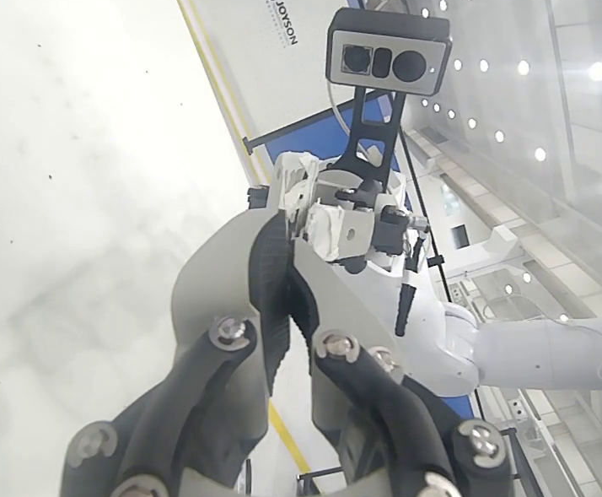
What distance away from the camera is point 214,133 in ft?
1.993

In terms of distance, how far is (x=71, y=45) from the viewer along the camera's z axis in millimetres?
301

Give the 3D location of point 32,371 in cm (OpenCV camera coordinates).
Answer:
(-13.5, 6.2, 19.7)

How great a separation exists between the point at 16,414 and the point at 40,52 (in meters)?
0.232

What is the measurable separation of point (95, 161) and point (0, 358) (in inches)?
6.37

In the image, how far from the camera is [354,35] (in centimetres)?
21.4

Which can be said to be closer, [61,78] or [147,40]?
[61,78]

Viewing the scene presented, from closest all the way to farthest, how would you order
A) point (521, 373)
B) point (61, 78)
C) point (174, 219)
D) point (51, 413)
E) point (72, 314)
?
point (51, 413)
point (72, 314)
point (61, 78)
point (174, 219)
point (521, 373)

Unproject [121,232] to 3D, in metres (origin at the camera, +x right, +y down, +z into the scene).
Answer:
(-0.137, -0.012, 0.303)

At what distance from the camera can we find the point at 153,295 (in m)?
0.324

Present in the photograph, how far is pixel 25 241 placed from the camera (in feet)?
0.702

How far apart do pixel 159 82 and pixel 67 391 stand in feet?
1.189

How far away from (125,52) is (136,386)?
0.318 metres

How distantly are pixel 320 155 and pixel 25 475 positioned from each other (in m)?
3.209

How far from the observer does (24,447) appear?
7.19 inches

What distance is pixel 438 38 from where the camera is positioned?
8.19 inches

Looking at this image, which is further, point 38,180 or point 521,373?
point 521,373

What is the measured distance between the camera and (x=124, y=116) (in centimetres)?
35.3

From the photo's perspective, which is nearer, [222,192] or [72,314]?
[72,314]

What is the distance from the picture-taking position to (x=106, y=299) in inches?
10.45

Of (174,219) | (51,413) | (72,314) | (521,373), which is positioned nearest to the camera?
(51,413)

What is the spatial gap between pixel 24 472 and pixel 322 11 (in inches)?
121.44

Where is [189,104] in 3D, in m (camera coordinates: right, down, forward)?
(-0.149, -0.193, 0.531)
